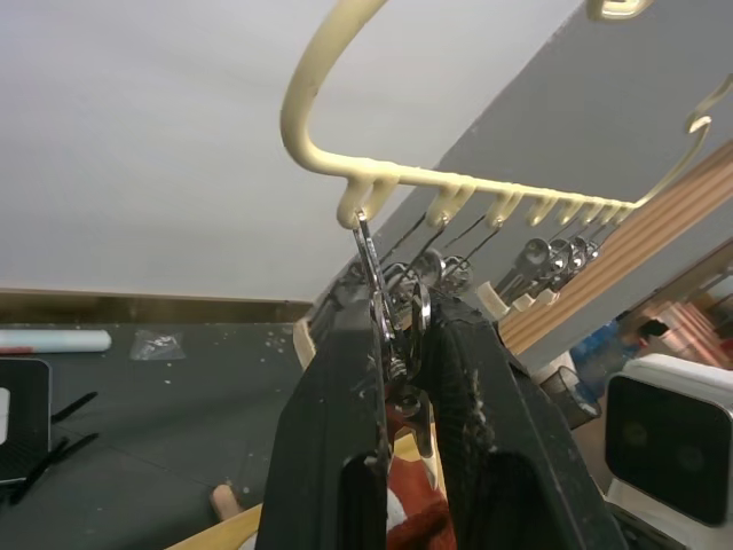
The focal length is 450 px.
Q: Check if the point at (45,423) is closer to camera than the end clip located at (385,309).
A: No.
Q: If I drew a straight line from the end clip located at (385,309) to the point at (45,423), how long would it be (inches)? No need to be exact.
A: About 38in.
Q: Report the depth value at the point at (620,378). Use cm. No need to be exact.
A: About 16cm.
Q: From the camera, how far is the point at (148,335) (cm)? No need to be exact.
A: About 101cm.
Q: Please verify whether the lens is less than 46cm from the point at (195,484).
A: No.
